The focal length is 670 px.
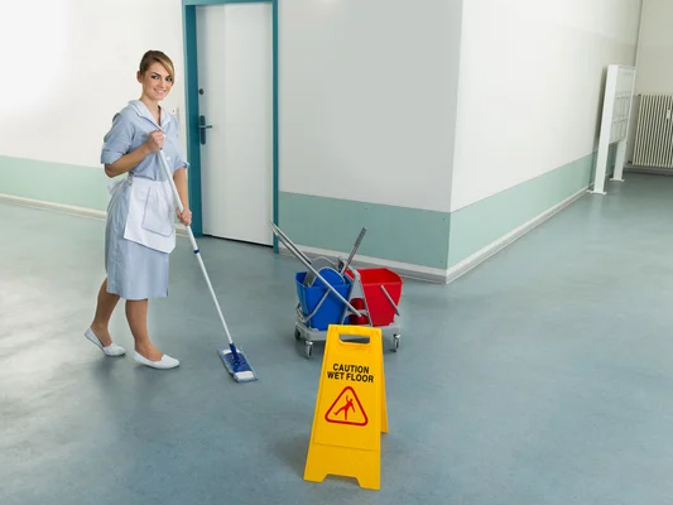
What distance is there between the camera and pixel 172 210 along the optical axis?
3.30m

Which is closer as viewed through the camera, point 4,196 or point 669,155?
point 4,196

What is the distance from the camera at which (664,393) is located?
10.9ft

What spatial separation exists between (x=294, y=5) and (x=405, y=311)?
255cm

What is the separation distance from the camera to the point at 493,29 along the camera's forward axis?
511 centimetres

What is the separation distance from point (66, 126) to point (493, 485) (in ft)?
19.1

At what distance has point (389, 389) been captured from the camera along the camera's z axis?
10.9 ft

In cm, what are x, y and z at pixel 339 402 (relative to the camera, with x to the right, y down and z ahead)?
(1, 55, 250)

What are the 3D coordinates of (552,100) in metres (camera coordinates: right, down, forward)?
(2.22, -1.56, 6.91)

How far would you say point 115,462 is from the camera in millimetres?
2629

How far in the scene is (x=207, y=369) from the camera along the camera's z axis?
11.5 feet

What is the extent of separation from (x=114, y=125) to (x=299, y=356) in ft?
5.02

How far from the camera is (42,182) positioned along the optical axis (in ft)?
23.6

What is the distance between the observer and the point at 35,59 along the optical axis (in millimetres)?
6862

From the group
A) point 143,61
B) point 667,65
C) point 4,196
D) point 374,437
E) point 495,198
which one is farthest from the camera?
point 667,65

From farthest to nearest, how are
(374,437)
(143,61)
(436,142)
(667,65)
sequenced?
(667,65) → (436,142) → (143,61) → (374,437)

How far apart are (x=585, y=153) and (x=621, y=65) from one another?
187 cm

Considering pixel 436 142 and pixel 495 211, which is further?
pixel 495 211

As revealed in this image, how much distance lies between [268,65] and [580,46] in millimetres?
3937

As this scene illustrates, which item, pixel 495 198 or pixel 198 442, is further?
pixel 495 198

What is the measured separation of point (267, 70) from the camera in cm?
560

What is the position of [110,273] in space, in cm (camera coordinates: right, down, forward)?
(-109, 10, 326)

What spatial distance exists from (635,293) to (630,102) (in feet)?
19.5
